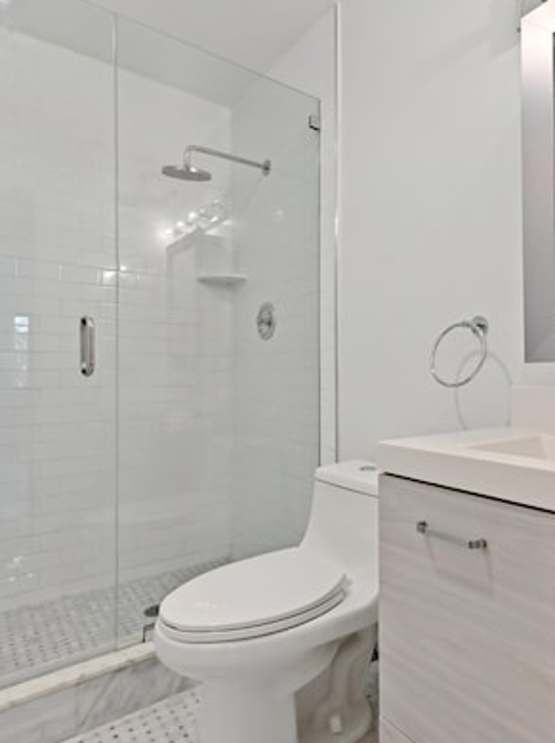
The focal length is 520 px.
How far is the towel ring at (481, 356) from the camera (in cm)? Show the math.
Edges: (460, 319), (460, 388)
Actual size ≈ 18.8 cm
Size in the image = 388 − 319 = 69 px
Distance from the camera = focal length × actual size / size in the image = 520 × 18.8 / 69 = 141.7 cm
